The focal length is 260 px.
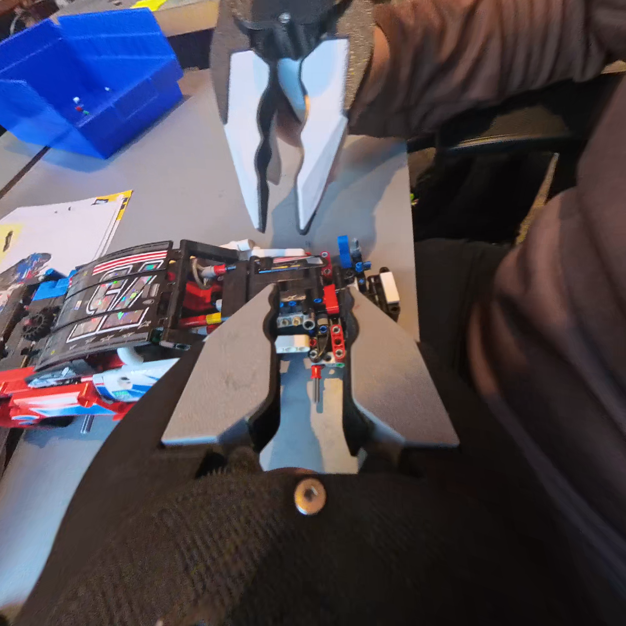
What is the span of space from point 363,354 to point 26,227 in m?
0.475

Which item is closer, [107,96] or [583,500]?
[583,500]

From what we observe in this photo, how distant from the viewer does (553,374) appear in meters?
0.148

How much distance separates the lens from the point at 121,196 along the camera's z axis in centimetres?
34.0

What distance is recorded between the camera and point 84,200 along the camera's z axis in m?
0.349

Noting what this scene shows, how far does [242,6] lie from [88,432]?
29.3 cm

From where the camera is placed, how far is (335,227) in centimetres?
25.1

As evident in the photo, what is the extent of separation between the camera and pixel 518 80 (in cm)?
24.7

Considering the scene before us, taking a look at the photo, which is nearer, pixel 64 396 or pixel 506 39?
pixel 64 396

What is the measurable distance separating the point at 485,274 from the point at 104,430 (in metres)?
0.387

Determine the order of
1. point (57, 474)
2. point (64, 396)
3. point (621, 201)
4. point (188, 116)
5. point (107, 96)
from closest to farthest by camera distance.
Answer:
point (621, 201)
point (64, 396)
point (57, 474)
point (188, 116)
point (107, 96)

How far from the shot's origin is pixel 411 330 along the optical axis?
7.45 inches

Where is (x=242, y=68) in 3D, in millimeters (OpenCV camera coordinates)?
(-41, -142, 152)

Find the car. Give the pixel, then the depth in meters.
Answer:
[111, 305], 0.154 meters

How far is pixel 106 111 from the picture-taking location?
36.1 centimetres

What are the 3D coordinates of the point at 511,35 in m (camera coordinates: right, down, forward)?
(0.169, -0.236, 0.223)

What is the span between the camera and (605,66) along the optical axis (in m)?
0.243

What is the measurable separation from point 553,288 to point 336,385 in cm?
14.5
